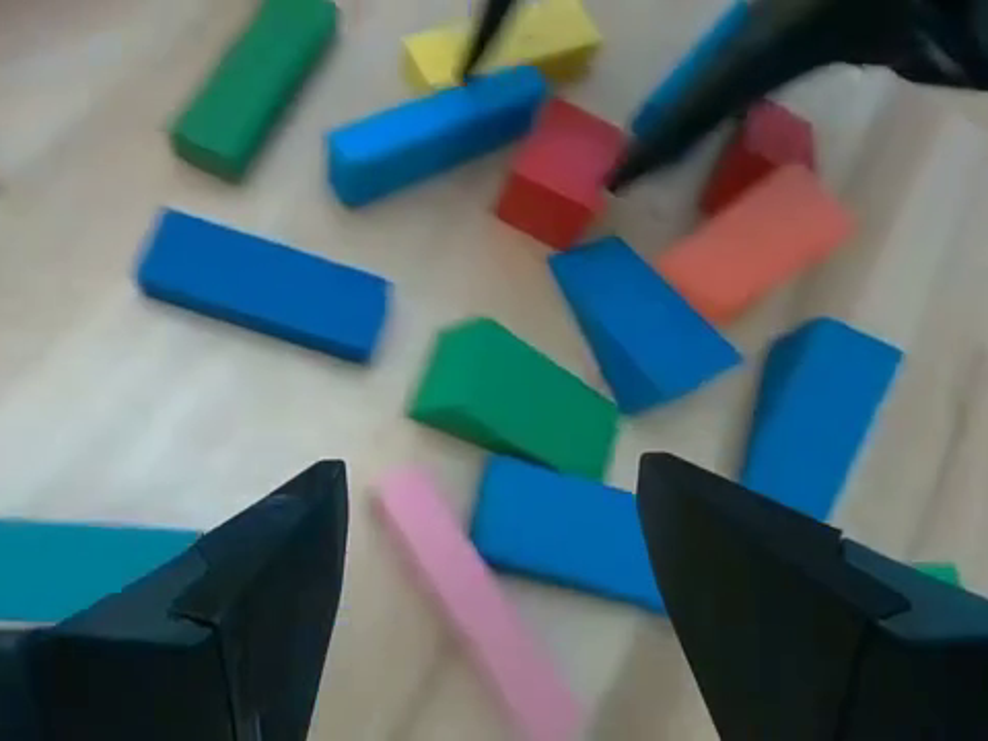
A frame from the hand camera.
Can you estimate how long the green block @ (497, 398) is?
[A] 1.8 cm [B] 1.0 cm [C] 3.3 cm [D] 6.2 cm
D

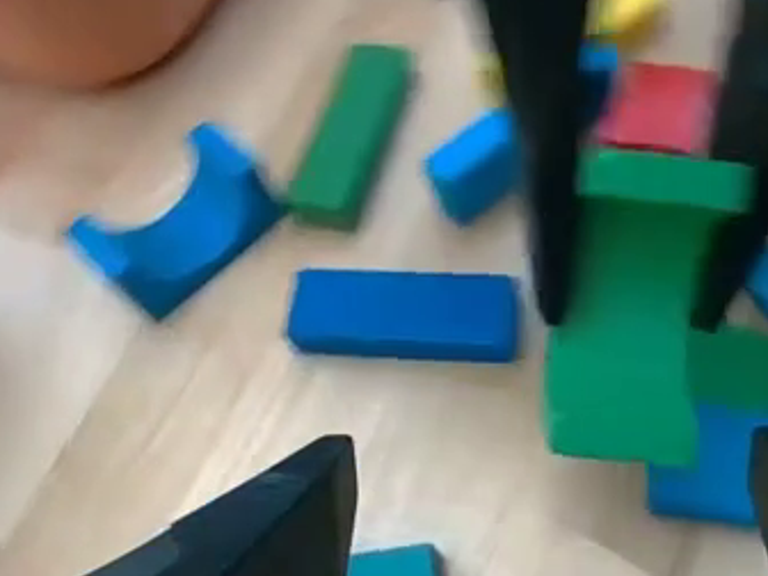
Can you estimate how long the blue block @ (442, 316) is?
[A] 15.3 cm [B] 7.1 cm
B

